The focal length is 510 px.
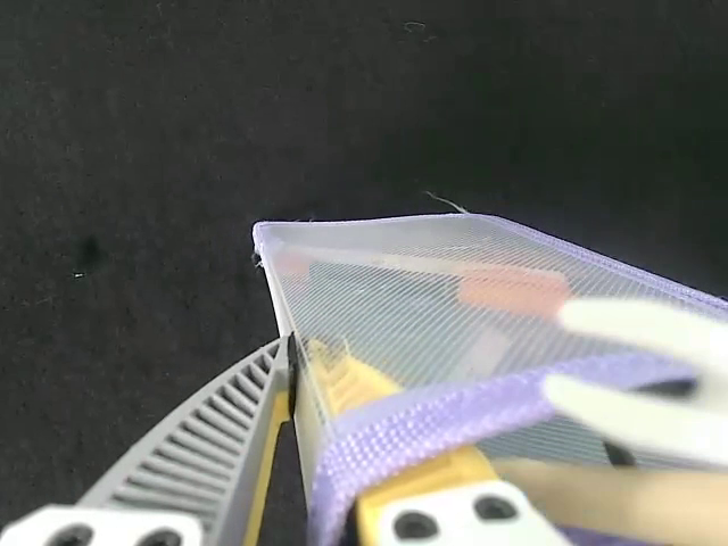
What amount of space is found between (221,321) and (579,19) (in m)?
0.309

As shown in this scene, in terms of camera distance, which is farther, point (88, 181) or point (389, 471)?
point (88, 181)

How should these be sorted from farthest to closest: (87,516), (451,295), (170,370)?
(170,370) > (451,295) > (87,516)

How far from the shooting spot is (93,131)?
13.10 inches

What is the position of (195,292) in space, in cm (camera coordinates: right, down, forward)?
(-10.2, 1.3, 31.2)

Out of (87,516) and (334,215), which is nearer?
(87,516)

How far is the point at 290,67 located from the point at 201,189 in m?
0.100

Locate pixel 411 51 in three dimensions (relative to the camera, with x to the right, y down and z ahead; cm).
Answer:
(3.2, -14.8, 34.7)

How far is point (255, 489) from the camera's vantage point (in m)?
0.100

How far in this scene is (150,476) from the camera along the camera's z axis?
0.292 ft

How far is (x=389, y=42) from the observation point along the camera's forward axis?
347 millimetres

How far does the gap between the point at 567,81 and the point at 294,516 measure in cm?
32.4

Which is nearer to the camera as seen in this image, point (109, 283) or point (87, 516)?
point (87, 516)

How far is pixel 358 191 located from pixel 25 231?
0.209m

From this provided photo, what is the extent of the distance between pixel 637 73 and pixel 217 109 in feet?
0.915

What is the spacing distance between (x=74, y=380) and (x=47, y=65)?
0.205 meters

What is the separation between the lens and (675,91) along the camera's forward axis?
34.2cm

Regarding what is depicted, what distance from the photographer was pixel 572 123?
339mm

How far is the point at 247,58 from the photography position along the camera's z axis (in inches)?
13.41

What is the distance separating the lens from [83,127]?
33.3 cm

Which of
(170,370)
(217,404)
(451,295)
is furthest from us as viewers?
(170,370)

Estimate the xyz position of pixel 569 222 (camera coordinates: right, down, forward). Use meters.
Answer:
(0.131, -0.031, 0.329)

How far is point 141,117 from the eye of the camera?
33.4 centimetres
